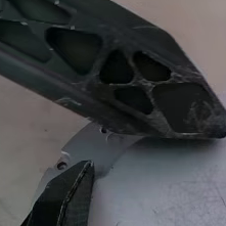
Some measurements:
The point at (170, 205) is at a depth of 4 inches.
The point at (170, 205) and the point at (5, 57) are 2 inches apart.
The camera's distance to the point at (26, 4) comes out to 4 inches.
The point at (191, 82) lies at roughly 4 inches from the camera.
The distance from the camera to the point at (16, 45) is 4 inches.
